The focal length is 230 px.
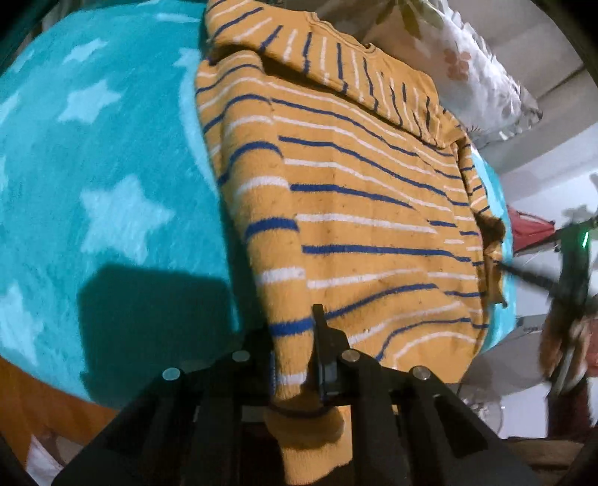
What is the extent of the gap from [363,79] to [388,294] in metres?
0.228

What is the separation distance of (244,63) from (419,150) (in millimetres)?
227

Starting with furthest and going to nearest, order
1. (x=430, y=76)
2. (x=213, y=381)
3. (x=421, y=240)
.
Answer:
(x=430, y=76), (x=421, y=240), (x=213, y=381)

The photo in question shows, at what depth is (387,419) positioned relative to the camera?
0.047 meters

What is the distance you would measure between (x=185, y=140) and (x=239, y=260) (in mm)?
91

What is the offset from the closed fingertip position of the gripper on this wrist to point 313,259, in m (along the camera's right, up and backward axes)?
(0.009, 0.030, 0.000)

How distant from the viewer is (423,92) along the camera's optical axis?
27.9 centimetres

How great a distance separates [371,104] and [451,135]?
192mm

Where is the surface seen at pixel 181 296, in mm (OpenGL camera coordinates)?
(-61, -24, -110)

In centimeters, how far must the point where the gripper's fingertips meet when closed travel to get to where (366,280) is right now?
4.9

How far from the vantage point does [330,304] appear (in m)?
0.127

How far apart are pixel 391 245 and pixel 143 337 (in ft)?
0.571

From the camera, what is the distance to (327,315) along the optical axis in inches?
4.87

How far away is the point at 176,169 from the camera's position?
12.3 centimetres

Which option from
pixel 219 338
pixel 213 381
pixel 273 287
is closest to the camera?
pixel 213 381

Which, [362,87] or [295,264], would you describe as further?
[362,87]

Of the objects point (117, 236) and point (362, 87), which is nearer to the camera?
point (117, 236)

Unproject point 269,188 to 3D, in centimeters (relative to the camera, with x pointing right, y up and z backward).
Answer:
(-1.2, 2.7, -9.8)

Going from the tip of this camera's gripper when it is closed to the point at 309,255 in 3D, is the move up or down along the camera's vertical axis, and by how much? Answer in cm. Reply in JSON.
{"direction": "up", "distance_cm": 3.2}

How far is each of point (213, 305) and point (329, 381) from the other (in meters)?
0.075

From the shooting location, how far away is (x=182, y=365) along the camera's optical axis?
101mm

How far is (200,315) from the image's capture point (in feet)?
0.368

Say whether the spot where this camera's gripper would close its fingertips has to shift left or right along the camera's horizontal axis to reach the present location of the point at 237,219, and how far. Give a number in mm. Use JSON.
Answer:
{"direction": "left", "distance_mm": 27}

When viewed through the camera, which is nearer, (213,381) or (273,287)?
(213,381)

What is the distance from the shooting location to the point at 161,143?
122mm

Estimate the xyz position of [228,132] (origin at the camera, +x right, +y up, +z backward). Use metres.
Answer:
(-0.037, 0.064, -0.108)

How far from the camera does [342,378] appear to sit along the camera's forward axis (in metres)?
0.071
